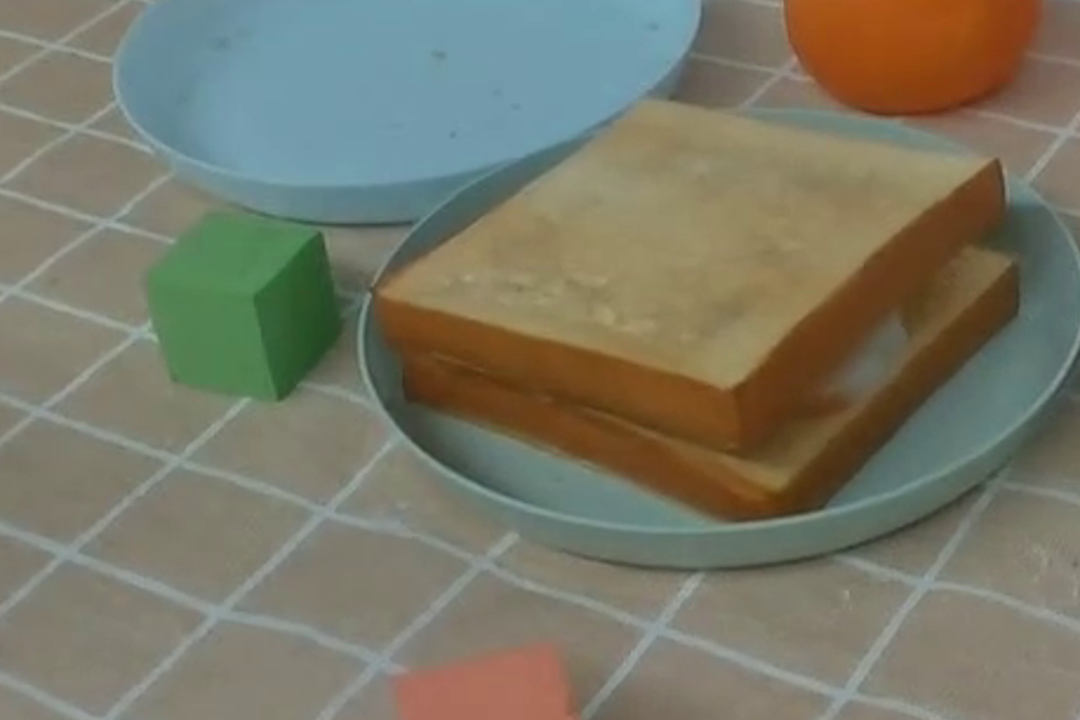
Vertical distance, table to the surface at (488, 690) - 3 cm
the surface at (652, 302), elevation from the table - 4 cm
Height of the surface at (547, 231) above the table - 4 cm
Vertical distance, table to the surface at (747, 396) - 4 cm
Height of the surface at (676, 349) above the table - 4 cm
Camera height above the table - 33 cm
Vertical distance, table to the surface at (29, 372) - 0 cm
